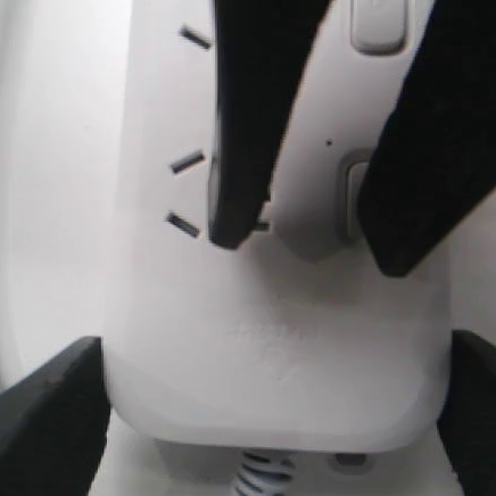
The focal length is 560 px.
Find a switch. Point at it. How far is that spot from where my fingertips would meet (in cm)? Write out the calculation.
Where the fingertips would meet: pixel (276, 396), depth ≈ 12.0 cm
Switch: pixel (378, 19), depth ≈ 11.9 cm
Forward = object depth - fingertip depth = 11.9 - 12.0 = -0.1 cm
Right of the fingertips ≈ 2.1 cm
Down from the fingertips ≈ -8.0 cm
Total distance = √(forward² + right² + down²) = √((-0.1)² + 2.1² + (-8.0)²) = 8.3 cm
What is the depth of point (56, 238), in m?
0.144
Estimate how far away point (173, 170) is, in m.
0.116
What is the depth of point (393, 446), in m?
0.106
